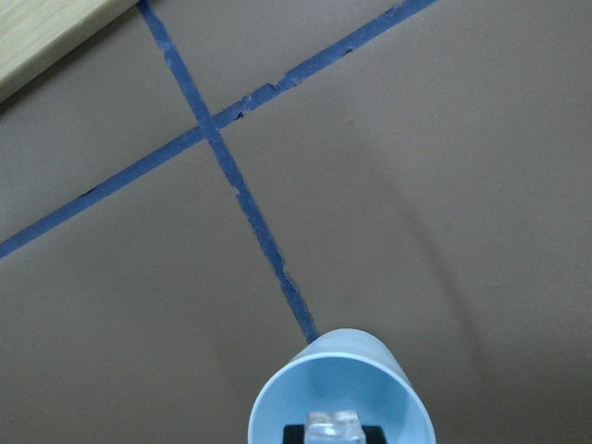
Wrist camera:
Looking at this photo, what's the depth of the surface at <437, 109>?
24.5 cm
how far away is the surface at <233, 307> from the camera in this shot
27.0 cm
Let me know whether the surface at <165, 373> is farther from the camera than 50 cm. Return a boolean.
false
What's the z-distance of the surface at <278, 265> from the camera?
26.4 cm
So how far is the surface at <165, 373> from the surface at <265, 103>?
18.5 cm
Tell me the distance from the viewpoint to the surface at <265, 103>.
26.4 cm
Let me check the distance from the surface at <21, 163> to the surface at <233, 307>.
18.1 cm
Calculate the distance from the surface at <437, 109> to the surface at <251, 29>.
12.4 cm
